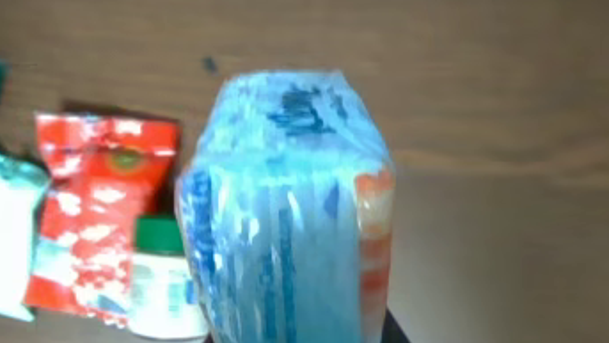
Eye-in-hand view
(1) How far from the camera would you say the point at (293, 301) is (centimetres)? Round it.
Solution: Maybe 6 centimetres.
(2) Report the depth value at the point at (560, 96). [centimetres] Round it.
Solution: 43 centimetres.
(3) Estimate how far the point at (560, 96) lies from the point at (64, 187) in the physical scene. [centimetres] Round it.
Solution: About 39 centimetres apart.
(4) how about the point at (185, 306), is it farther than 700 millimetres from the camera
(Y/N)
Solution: N
